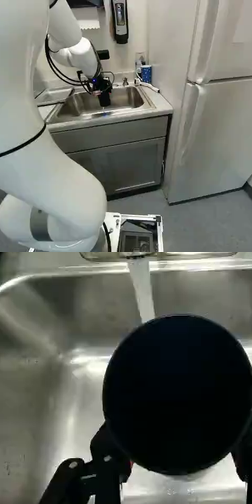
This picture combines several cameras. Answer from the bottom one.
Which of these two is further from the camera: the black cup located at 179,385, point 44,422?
It's point 44,422.
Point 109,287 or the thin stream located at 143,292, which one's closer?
Pretty sure it's the thin stream located at 143,292.
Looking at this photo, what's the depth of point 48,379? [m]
0.456m or so.
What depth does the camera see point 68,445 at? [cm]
Looks like 46.3cm.
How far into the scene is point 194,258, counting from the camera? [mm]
Looks like 292mm.
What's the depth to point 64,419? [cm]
Roughly 47.5cm from the viewpoint.
